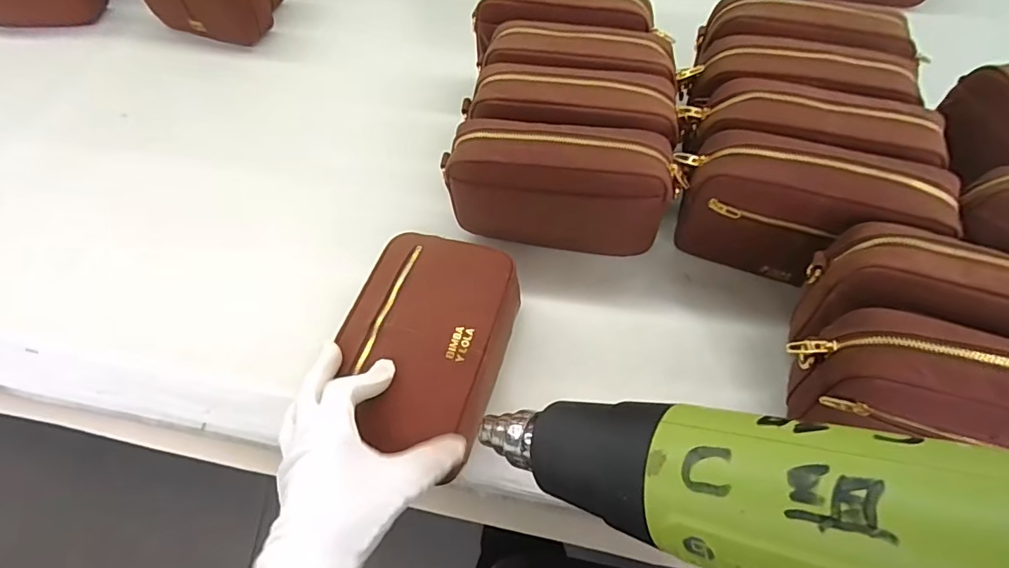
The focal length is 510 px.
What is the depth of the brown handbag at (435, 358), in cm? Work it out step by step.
Endpoints: (459, 240), (384, 453)
Actual size ≈ 18.0 cm
Size in the image = √((459 − 384)² + (453 − 240)²) = 226 px
Distance = focal length × actual size / size in the image = 510 × 18.0 / 226 = 40.6 cm
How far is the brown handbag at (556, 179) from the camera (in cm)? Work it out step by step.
Endpoints: (442, 176), (674, 193)
Actual size ≈ 20.4 cm
Size in the image = √((674 − 442)² + (193 − 176)²) = 233 px
Distance = focal length × actual size / size in the image = 510 × 20.4 / 233 = 44.7 cm
